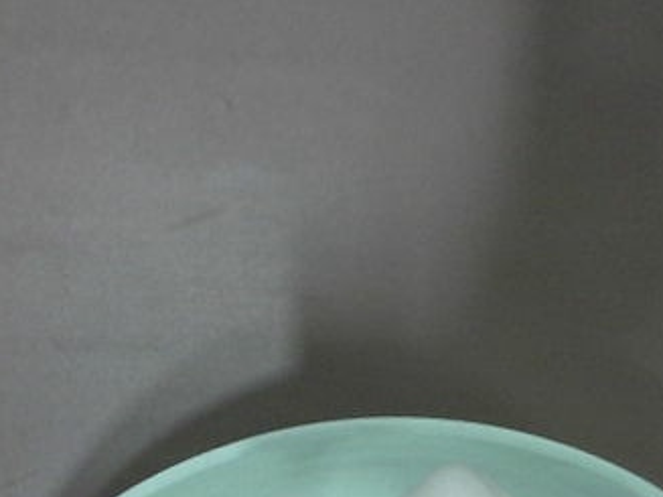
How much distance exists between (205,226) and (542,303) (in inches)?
2.91

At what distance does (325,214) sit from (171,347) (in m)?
0.044

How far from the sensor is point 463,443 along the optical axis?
0.182 m

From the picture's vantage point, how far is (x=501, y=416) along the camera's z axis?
0.206 metres

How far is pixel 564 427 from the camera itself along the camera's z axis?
205 millimetres

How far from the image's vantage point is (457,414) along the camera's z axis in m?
0.206

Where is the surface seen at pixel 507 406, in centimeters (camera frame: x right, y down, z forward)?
(3.9, 3.5, 20.5)

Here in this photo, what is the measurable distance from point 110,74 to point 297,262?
0.175ft

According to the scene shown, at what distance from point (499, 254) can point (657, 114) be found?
44mm

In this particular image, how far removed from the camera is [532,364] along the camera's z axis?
20.3 cm

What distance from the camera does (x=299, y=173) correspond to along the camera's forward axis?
0.653 ft

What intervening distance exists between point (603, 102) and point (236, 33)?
0.076 metres

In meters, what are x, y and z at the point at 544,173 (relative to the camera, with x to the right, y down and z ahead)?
(0.045, -0.016, 0.197)

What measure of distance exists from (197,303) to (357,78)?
0.058 m

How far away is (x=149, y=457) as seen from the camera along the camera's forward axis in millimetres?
210

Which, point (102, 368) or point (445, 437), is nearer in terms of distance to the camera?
point (445, 437)

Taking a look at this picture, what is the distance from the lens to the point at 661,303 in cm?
20.0

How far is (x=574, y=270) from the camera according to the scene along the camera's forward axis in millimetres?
200

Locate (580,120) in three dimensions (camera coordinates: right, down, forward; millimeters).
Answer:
(52, -27, 195)
